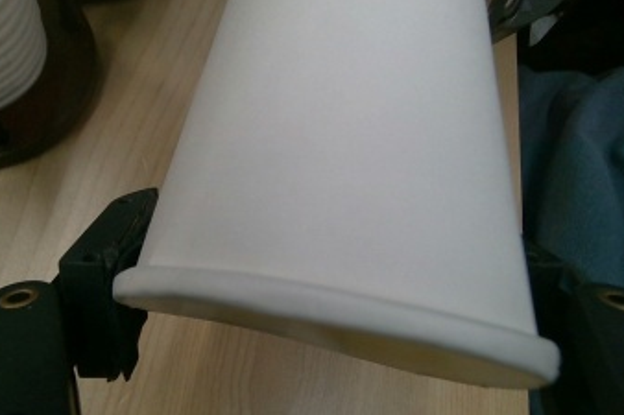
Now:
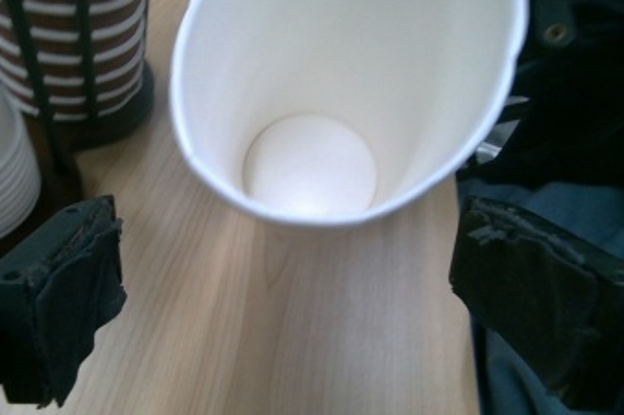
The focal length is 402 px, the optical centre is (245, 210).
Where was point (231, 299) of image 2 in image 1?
hidden
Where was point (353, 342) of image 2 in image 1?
hidden
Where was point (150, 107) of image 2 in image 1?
out of view
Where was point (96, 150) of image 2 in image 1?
[108, 6]
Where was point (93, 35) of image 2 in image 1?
out of view
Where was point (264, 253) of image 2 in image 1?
hidden
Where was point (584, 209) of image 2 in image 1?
out of view
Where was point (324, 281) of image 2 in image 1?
hidden
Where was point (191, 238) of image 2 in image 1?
hidden
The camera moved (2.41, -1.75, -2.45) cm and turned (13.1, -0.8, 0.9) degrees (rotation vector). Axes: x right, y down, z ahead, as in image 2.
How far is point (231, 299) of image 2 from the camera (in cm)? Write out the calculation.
Match in image 1: hidden, so can't triangulate
Depth ≈ 21.9 cm
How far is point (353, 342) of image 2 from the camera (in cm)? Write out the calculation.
Match in image 1: hidden, so can't triangulate
Depth ≈ 22.0 cm
